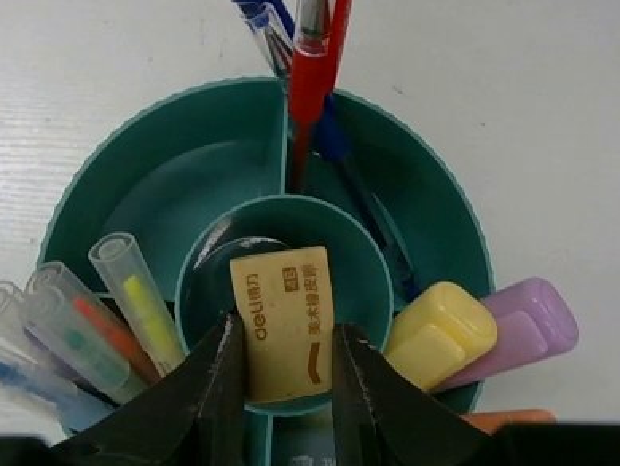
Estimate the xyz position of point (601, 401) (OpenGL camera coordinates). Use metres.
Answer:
(0.145, -0.084, -0.315)

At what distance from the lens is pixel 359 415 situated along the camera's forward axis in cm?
8.9

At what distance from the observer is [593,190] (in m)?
0.328

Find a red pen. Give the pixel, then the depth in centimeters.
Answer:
[319,18], 15.0 centimeters

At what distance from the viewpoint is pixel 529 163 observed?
323 millimetres

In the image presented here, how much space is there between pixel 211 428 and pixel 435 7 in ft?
0.943

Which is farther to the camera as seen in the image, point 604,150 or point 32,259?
point 604,150

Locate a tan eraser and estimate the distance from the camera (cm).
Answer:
(284, 318), 13.7 cm

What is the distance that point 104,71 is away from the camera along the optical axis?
28.9 centimetres

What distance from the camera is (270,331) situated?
0.137 meters

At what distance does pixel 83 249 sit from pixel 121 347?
0.044m

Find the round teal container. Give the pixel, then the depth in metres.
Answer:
(110,193), 0.226 metres

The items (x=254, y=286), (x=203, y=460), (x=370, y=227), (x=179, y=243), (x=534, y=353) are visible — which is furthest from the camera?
(x=179, y=243)

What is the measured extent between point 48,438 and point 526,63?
293 mm

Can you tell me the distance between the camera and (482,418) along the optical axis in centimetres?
19.4

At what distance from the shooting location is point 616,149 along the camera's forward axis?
333mm

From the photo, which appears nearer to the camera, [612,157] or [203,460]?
[203,460]

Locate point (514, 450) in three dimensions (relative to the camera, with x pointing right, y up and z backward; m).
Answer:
(0.012, -0.013, -0.036)

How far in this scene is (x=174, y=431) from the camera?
0.080m

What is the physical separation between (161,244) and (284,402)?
116 millimetres
